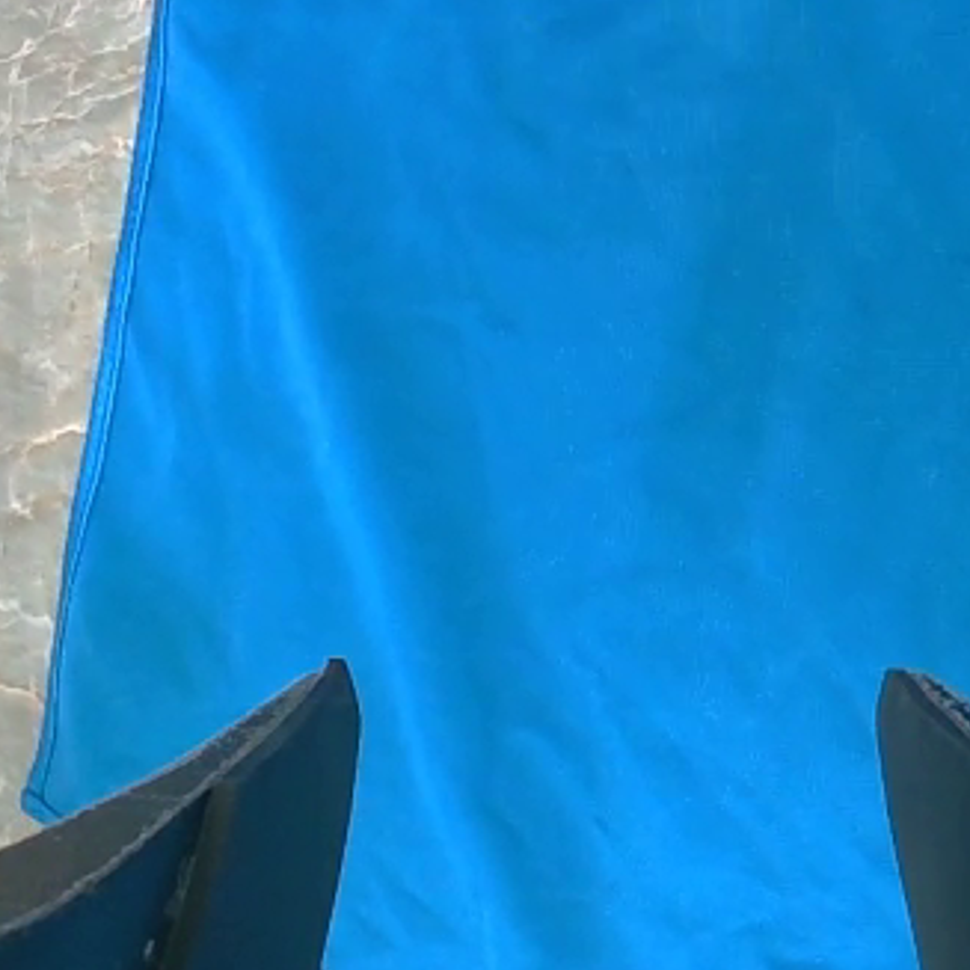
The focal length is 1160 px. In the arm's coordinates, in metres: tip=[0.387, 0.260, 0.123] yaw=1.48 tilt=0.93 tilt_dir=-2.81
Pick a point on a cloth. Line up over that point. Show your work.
Cloth: pixel (713, 277)
Where the gripper would land: (869, 619)
Error right in the image ≈ -0.035 m
Error up in the image ≈ 0.074 m
Image right, in the arm's axes = (cos(yaw), sin(yaw)) = (cos(1.48), sin(1.48)) = (0.091, 0.996)
Image up, in the arm's axes = (-sin(yaw), cos(yaw)) = (-0.996, 0.091)
Move = error right × image right + error up × image up = -0.035 × (0.091, 0.996) + 0.074 × (-0.996, 0.091) = (-0.077, -0.028) m
New position = tip + move = (0.387, 0.260) + (-0.077, -0.028) = (0.310, 0.232) m
Length of the move = √((-0.077)² + (-0.028)²) = 0.082 m
Lined up before the move (within 0.02 m)? 0.082 ≥ 0.02, so no
